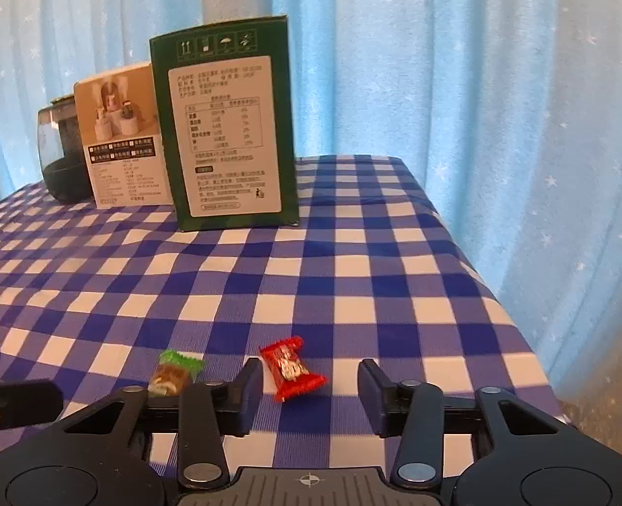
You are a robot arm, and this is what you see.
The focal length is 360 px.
depth difference (the spot at column 386, row 17 farther than the green wrapped candy near column 173, row 371) (centimetres): 27.2
which farther the red wrapped candy near column 290, row 370 or the spot at column 237, row 284: spot at column 237, row 284
the spot at column 17, row 160 range from camera (centimetres): 96.7
distance between the red wrapped candy near column 290, row 370 and the green wrapped candy near column 173, row 371 (centimetres): 7.1
closer to viewer the spot at column 173, row 352 vs the spot at column 203, row 263: spot at column 173, row 352
the spot at column 273, row 379 observed depth (centimetres): 20.7
the spot at column 497, row 383 distance to camera (centimetres): 19.2
real distance the spot at column 173, row 352 to the spot at column 203, row 263 (centimetres): 11.2
